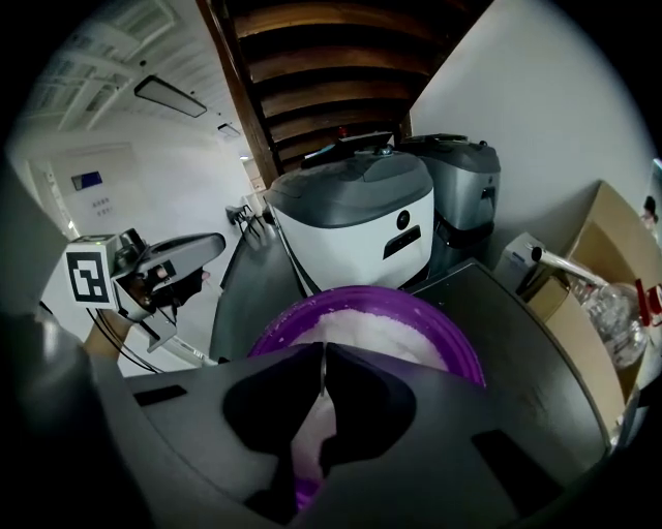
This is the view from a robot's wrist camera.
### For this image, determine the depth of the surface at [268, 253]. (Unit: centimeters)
about 234.2 centimeters

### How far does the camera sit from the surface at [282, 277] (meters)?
about 1.817 meters

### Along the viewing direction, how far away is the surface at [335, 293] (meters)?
about 0.141 meters

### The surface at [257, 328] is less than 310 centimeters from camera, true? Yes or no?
yes

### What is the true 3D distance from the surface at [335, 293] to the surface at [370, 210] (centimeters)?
about 25.6 centimeters

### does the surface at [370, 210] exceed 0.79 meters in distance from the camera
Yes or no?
no

